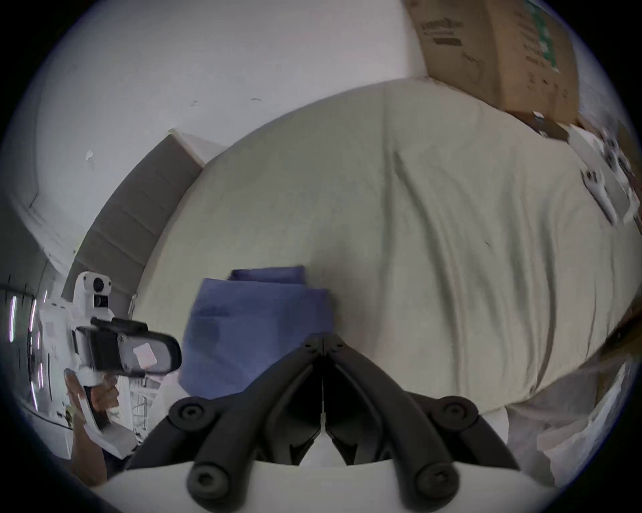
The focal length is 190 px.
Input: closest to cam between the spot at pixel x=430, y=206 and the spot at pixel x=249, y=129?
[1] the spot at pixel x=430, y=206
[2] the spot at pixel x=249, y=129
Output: [1]
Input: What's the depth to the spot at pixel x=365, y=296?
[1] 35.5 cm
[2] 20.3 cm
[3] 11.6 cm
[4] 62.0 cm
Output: [2]
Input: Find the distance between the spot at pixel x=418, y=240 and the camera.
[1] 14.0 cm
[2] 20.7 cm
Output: [2]
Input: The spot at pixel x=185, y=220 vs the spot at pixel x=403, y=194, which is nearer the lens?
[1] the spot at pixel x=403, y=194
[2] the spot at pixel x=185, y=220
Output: [1]
